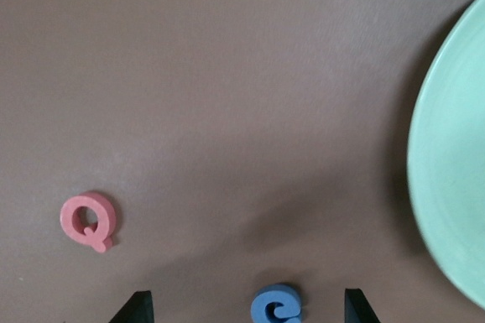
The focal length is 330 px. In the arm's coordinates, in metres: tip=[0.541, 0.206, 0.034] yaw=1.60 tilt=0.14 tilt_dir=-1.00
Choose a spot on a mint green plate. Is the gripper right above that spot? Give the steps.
Mint green plate: pixel (472, 140)
Spot straight below the gripper: (259, 261)
Error right in the picture ≈ 0.117 m
Error up in the picture ≈ 0.076 m
Picture right, in the arm's axes = (cos(yaw), sin(yaw)) = (cos(1.60), sin(1.60)) = (-0.029, 1.000)
Picture up, in the arm's axes = (-sin(yaw), cos(yaw)) = (-1.000, -0.029)
Move = error right × picture right + error up × picture up = 0.117 × (-0.029, 1.000) + 0.076 × (-1.000, -0.029) = (-0.079, 0.115) m
Goal = tip + move = (0.541, 0.206) + (-0.079, 0.115) = (0.462, 0.321) m
Distance to move = √((-0.079)² + 0.115²) = 0.140 m
Lined up (within 0.02 m)? 0.140 ≥ 0.02, so no
